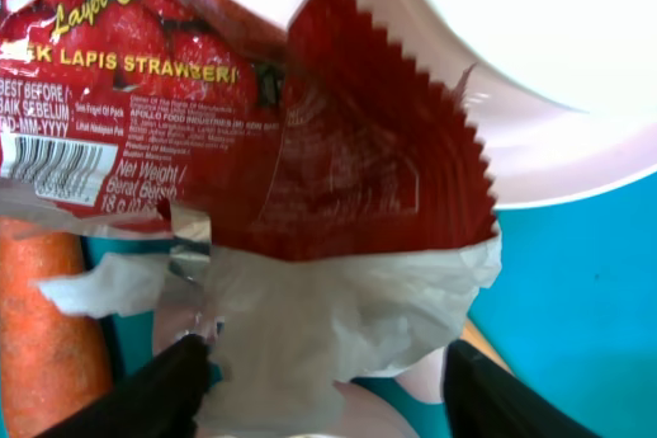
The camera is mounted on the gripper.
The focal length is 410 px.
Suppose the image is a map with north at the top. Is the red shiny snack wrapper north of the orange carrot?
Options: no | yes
yes
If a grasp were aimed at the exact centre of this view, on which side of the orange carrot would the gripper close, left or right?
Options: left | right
right
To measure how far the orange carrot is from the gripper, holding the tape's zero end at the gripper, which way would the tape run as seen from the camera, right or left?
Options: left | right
left
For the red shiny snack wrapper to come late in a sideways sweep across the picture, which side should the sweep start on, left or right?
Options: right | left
right
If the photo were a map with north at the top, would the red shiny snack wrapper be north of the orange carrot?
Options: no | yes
yes
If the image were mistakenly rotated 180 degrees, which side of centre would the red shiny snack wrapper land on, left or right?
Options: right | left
right
